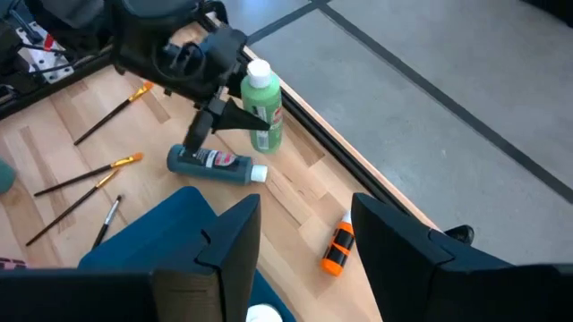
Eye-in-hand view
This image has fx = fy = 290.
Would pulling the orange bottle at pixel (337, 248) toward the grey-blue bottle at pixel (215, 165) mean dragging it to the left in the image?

Yes.

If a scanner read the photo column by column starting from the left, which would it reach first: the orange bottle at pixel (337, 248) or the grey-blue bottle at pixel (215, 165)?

The grey-blue bottle.

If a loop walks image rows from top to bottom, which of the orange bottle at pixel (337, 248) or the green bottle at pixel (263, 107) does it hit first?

The green bottle.

